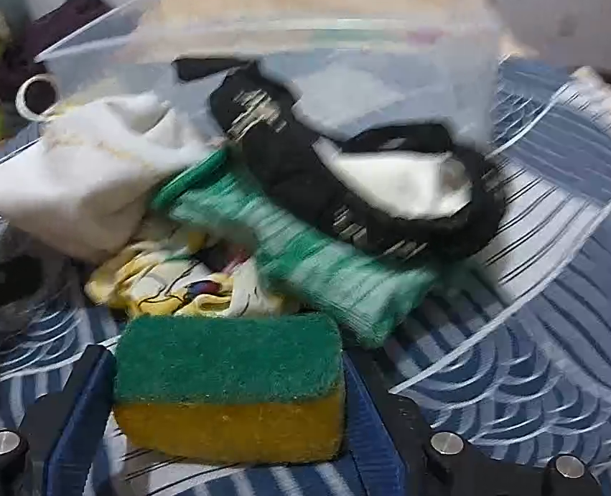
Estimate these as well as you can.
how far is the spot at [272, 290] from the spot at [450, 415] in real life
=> 2.6 in.
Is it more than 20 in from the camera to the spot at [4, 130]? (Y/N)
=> Y.
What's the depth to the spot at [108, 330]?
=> 5.9 in.
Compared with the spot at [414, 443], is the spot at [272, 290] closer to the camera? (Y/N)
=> N.
